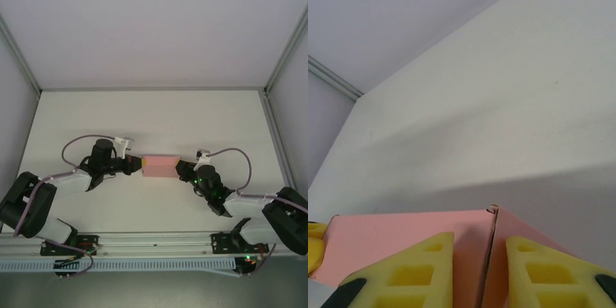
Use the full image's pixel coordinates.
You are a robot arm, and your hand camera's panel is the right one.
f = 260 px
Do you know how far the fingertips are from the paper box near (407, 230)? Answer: 4.3 cm
